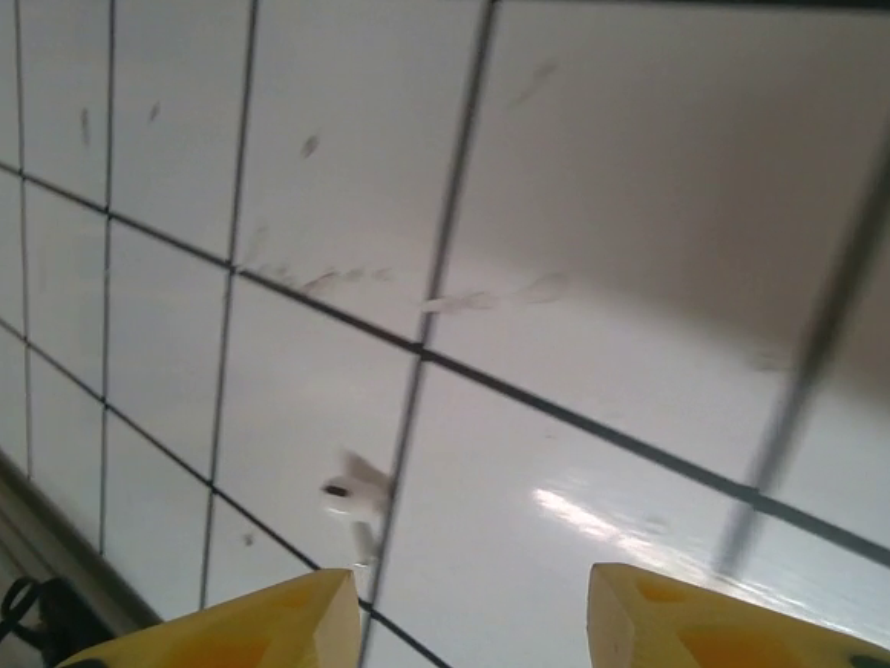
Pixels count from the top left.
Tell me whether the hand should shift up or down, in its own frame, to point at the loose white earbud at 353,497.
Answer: down
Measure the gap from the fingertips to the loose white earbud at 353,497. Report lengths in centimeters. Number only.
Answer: 11.4
